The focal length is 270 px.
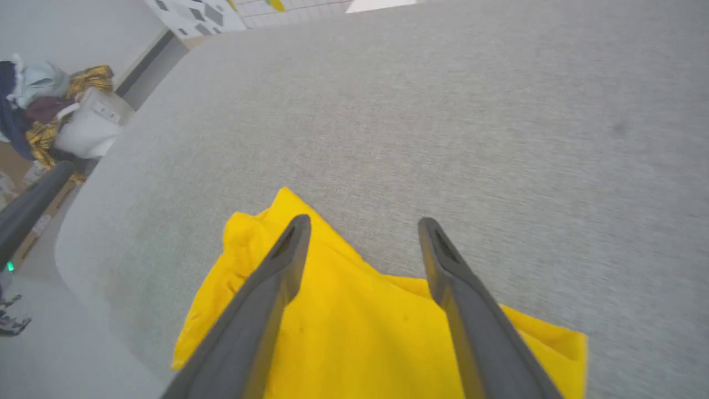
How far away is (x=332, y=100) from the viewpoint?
26.1 cm

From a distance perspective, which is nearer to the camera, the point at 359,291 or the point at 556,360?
the point at 556,360

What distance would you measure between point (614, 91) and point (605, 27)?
0.068 metres

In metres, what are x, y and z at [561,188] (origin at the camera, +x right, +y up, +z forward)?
(0.121, 0.006, 0.159)

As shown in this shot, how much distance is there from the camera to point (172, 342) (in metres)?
0.223

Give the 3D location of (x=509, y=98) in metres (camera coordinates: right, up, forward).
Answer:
(0.111, 0.073, 0.196)

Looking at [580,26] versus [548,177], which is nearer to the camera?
[548,177]

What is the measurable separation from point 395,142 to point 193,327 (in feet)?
0.716

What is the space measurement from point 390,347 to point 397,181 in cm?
10.8

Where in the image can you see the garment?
(360, 338)

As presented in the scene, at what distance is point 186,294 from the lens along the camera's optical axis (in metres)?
0.238

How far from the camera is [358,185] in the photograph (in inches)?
8.27

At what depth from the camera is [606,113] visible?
168 mm

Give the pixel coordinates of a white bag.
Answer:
(90, 132)

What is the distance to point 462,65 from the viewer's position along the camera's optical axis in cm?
22.5

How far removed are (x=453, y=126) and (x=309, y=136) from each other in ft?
0.407

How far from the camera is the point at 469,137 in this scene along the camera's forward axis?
0.193m

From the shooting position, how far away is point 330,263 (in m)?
0.195

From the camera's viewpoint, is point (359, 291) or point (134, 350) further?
point (134, 350)
